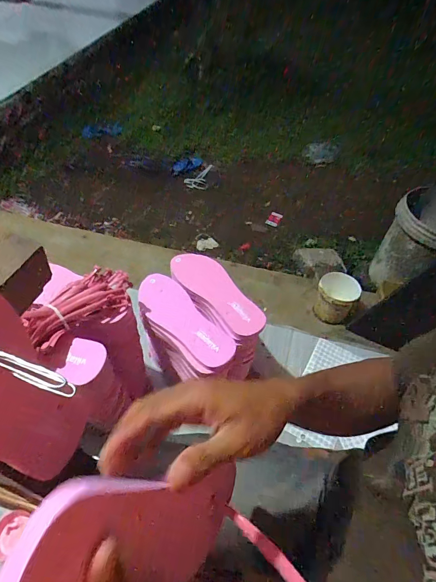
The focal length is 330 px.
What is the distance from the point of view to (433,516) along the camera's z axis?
220mm

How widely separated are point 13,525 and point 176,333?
0.455 meters

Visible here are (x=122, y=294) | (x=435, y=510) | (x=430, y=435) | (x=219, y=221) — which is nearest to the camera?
(x=435, y=510)

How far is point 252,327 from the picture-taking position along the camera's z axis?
61.8 cm

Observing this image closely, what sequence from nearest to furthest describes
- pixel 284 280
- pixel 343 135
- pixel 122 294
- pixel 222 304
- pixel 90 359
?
pixel 90 359, pixel 122 294, pixel 222 304, pixel 343 135, pixel 284 280

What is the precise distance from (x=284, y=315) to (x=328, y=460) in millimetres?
835

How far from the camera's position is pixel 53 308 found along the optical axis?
0.510 meters

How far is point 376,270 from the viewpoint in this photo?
127.9cm

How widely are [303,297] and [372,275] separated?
30.3cm

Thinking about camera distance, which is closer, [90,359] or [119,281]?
[90,359]

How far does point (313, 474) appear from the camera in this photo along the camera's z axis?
0.431 meters

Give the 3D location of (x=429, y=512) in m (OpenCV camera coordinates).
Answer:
(0.143, 0.149, 0.225)

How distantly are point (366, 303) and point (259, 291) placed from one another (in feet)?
1.243

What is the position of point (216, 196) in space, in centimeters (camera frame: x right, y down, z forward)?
(-0.7, -37.0, 130.5)

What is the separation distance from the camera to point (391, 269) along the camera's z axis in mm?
1235

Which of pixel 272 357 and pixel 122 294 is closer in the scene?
pixel 122 294

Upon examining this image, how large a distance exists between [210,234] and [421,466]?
4.516ft

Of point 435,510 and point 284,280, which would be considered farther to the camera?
point 284,280

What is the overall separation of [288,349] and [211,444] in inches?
26.71

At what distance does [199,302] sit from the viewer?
2.170 feet

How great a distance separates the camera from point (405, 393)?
317 millimetres

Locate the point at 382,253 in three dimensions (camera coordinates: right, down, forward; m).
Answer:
(0.636, -0.143, 1.282)

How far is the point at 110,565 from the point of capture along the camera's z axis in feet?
0.554
